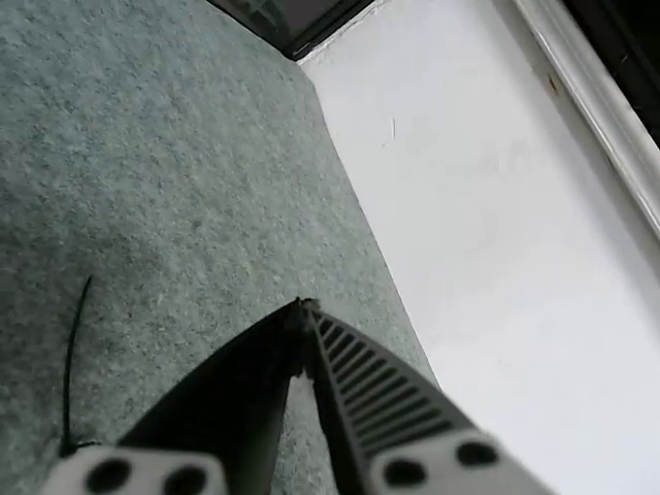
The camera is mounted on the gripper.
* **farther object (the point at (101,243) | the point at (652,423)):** The point at (652,423).
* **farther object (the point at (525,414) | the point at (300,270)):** The point at (525,414).
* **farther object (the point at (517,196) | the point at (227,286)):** The point at (517,196).
